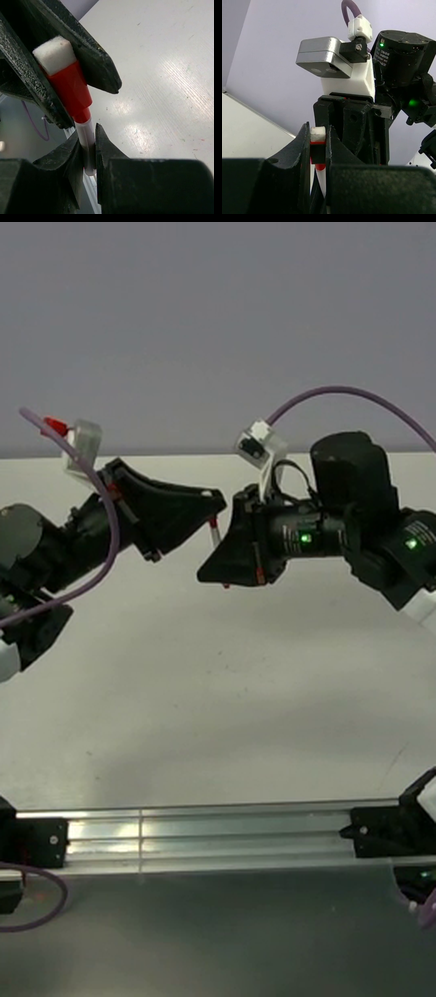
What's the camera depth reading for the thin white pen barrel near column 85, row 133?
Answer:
9.8 cm
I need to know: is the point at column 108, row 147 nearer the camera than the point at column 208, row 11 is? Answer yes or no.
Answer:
yes
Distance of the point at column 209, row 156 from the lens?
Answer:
39.0 cm
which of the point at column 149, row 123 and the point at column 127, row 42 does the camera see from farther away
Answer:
the point at column 127, row 42
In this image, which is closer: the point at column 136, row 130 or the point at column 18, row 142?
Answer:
the point at column 136, row 130
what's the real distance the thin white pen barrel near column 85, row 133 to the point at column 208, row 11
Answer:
51.6 cm
